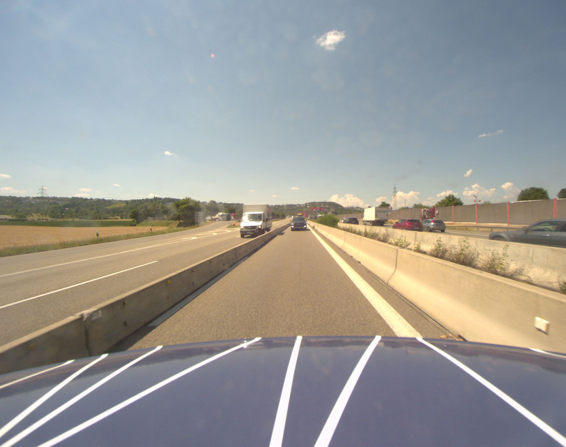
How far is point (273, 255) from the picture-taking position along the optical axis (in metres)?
10.6

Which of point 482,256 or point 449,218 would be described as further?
point 449,218

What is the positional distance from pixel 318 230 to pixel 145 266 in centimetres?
1884

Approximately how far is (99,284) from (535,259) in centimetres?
1100

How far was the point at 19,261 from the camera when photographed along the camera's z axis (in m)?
12.6

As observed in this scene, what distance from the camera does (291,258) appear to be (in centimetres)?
967

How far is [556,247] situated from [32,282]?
51.8 ft

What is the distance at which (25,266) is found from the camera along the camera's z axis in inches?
434

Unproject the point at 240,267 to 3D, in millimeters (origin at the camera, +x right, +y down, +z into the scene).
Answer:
(-1445, 1554, 8427)

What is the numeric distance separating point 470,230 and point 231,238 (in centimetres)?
2886

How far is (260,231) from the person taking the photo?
1982cm

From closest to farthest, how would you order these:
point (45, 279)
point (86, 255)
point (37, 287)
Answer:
point (37, 287) < point (45, 279) < point (86, 255)

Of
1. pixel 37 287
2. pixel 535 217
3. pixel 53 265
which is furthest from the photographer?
pixel 535 217

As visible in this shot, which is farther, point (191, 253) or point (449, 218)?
point (449, 218)

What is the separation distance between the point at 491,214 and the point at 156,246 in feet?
147

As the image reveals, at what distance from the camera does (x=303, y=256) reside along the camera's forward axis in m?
9.86

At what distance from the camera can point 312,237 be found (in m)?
19.3

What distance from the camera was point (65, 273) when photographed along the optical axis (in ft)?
29.2

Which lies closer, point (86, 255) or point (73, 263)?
point (73, 263)

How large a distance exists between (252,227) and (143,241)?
10.2 meters

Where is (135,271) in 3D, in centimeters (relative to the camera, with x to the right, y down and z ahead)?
(-516, 168, 869)

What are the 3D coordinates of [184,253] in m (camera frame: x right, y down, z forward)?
(-5.12, 1.58, 12.82)

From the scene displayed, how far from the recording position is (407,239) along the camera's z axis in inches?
420
